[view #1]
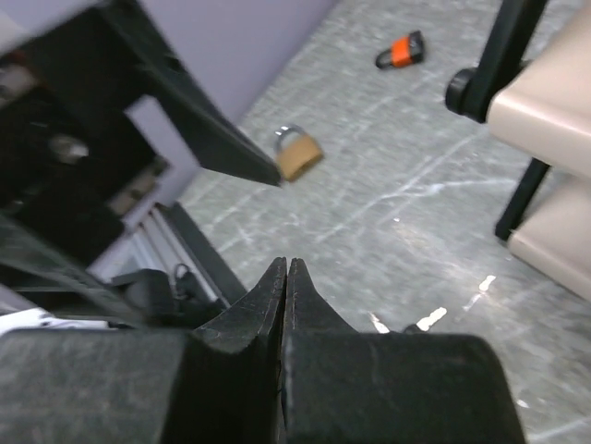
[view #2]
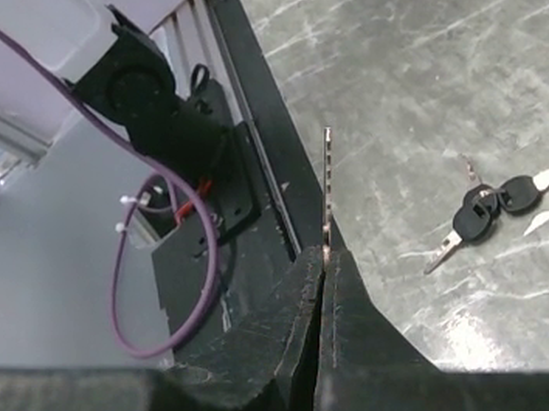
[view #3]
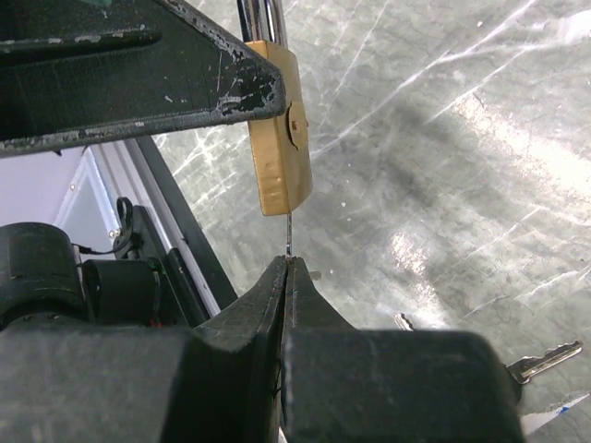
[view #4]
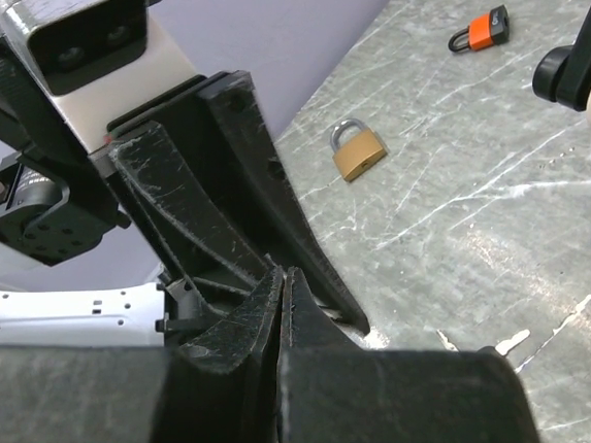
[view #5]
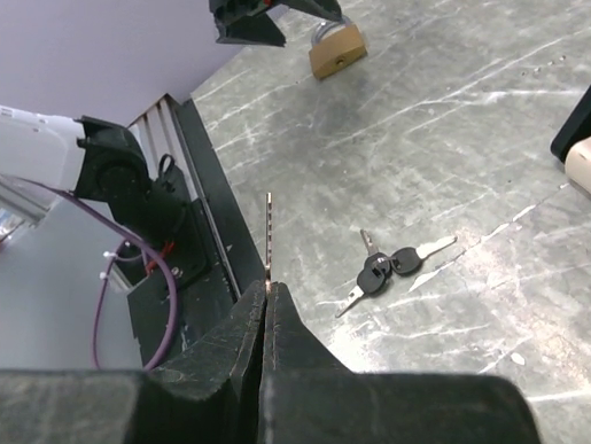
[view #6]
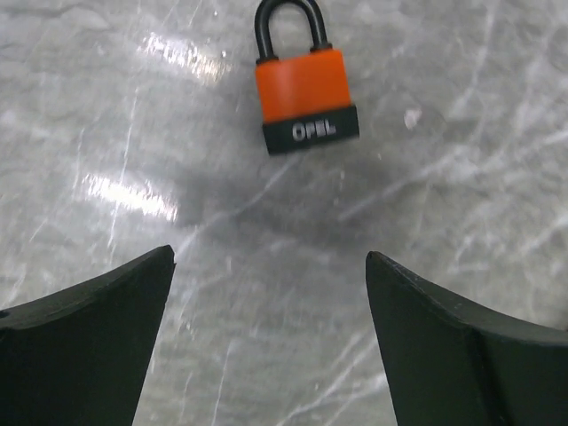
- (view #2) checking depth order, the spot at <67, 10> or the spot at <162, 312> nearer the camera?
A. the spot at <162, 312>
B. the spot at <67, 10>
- B
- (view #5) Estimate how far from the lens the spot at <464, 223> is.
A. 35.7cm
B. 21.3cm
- A
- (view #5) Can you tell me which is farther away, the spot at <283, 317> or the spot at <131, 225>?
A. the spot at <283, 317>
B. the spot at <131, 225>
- B
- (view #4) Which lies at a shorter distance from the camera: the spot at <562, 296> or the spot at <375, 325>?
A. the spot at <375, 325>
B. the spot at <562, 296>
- B
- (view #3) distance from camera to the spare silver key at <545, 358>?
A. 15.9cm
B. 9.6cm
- A
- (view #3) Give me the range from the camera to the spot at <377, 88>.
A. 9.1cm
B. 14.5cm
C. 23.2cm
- C
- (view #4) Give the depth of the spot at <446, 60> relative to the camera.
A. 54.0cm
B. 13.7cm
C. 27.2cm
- A
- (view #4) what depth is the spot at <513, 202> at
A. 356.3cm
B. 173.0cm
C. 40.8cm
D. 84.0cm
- C
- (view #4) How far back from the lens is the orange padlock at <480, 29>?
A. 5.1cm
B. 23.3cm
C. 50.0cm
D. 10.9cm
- C
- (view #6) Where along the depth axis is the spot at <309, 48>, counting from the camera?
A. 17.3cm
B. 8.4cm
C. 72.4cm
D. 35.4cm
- A
